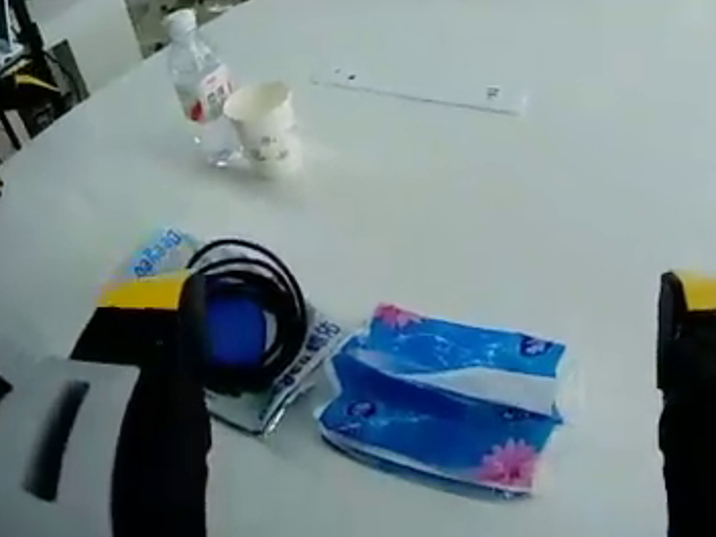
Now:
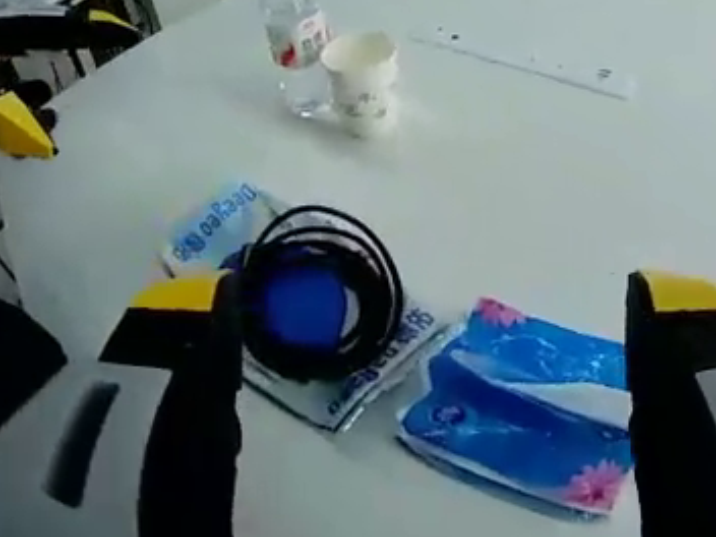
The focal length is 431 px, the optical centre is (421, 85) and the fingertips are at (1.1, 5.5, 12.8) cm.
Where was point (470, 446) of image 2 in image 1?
[385, 436]
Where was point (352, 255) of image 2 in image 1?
[266, 281]
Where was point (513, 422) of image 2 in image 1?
[421, 411]
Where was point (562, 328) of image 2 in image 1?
[456, 324]
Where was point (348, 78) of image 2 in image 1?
[249, 125]
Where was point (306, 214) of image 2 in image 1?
[222, 248]
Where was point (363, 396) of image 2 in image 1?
[284, 400]
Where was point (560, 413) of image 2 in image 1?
[459, 399]
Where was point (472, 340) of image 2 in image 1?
[371, 340]
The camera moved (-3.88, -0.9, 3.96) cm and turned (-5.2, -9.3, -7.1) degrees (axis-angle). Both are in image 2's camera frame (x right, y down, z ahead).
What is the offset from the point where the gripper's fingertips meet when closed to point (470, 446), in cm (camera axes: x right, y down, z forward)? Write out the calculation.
Match in image 1: (385, 436)
Lens distortion: too large to triangulate
Depth: about 16.8 cm
Right of the camera: about 2.6 cm
Down from the camera: about 19.3 cm
From the fingertips = (right, down, depth) - fingertips = (2.6, 19.3, 16.8) - (1.1, 5.5, 12.8) = (1.5, 13.8, 4.0) cm
Between the fingers? no
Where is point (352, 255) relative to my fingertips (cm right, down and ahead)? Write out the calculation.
Match in image 1: (266, 281)
Lens distortion: too large to triangulate
Depth: about 28.6 cm
Right of the camera: about -4.9 cm
Down from the camera: about 12.1 cm
From the fingertips = (right, down, depth) - fingertips = (-4.9, 12.1, 28.6) - (1.1, 5.5, 12.8) = (-6.0, 6.6, 15.8) cm
Between the fingers? no
